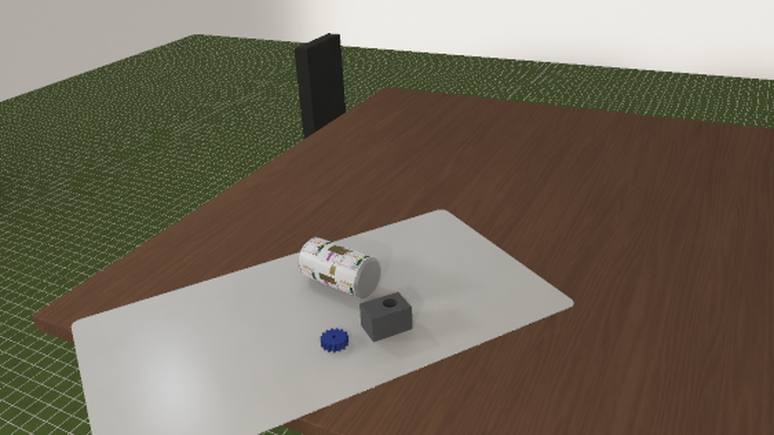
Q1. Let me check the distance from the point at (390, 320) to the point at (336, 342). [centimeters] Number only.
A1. 8

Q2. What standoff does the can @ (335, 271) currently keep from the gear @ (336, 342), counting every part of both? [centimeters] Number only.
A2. 7

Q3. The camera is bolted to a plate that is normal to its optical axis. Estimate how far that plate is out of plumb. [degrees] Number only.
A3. 29

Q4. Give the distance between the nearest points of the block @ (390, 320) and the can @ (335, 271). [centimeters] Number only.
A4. 5

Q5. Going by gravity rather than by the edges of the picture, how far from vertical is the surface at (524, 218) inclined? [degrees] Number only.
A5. 90

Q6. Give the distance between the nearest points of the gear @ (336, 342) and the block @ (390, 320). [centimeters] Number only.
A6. 3

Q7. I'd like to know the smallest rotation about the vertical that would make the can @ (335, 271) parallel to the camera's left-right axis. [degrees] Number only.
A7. 36

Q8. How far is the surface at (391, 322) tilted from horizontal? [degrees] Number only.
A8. 90

